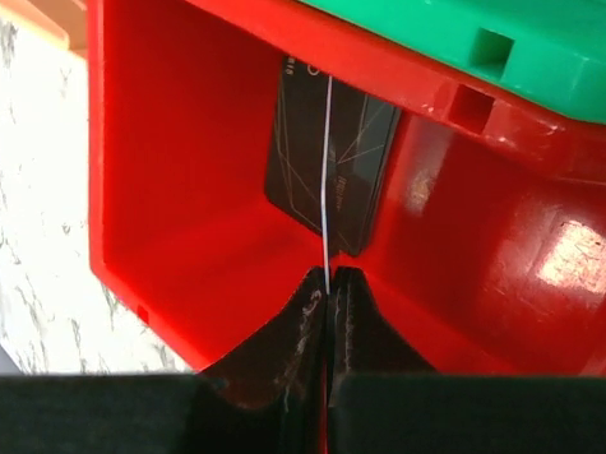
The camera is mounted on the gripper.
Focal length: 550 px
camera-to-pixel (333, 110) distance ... 19 cm
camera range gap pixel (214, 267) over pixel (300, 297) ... 8 cm
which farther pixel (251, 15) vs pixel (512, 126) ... Pixel (251, 15)
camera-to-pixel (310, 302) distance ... 11 cm
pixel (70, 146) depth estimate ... 38 cm
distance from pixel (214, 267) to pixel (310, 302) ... 9 cm
